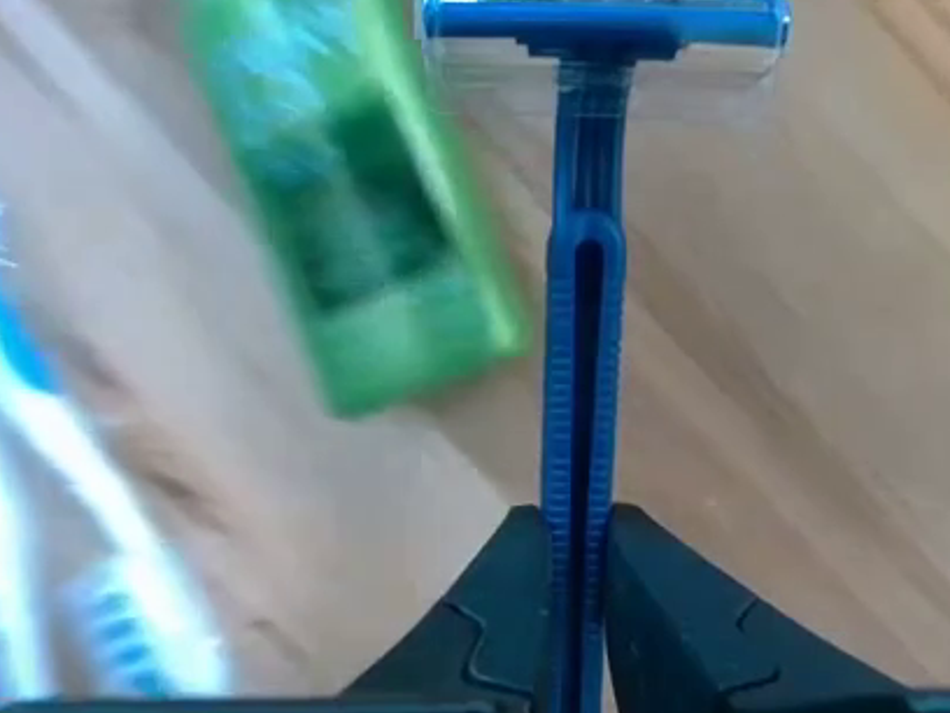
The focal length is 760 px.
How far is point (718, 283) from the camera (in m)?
0.129
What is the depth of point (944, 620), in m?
0.126
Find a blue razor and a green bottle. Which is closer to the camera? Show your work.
Blue razor: pixel (601, 29), depth ≈ 7.4 cm
Green bottle: pixel (394, 271), depth ≈ 11.8 cm
Comparison: 7.4 < 11.8
Closer to the camera: blue razor
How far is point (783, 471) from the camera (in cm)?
12.9
